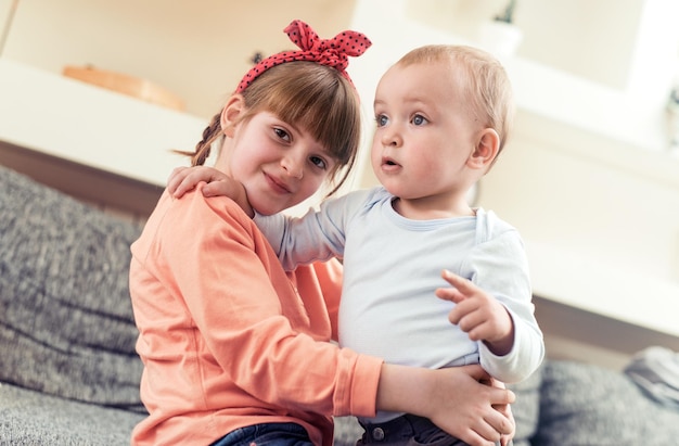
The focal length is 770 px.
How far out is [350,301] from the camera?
3.42 ft

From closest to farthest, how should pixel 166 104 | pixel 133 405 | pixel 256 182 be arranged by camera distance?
pixel 256 182, pixel 133 405, pixel 166 104

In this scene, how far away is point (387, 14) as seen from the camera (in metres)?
2.19

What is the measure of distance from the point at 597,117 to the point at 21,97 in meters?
1.63

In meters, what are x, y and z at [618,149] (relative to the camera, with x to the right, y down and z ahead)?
(0.88, -0.23, 2.45)

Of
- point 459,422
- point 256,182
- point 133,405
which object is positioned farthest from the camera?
point 133,405

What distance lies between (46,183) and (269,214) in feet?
4.58

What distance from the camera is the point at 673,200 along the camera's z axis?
8.99 feet

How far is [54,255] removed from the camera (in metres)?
1.74

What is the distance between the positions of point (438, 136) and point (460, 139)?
3 cm

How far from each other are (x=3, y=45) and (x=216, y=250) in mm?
1613

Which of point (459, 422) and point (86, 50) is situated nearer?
point (459, 422)

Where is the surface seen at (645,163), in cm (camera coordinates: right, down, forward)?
(101, -20, 255)

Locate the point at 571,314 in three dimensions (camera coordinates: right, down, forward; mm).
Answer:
(791, 311, 2645)

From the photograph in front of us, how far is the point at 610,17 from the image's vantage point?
104 inches

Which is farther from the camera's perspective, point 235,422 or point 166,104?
point 166,104

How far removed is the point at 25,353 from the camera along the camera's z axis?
1.65 m

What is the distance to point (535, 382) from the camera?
2217 millimetres

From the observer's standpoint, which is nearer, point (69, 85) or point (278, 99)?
point (278, 99)

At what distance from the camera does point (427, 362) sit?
0.97m

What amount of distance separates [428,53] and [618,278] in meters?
1.55

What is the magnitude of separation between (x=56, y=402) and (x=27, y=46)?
1158 millimetres

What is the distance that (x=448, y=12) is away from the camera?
2576 mm
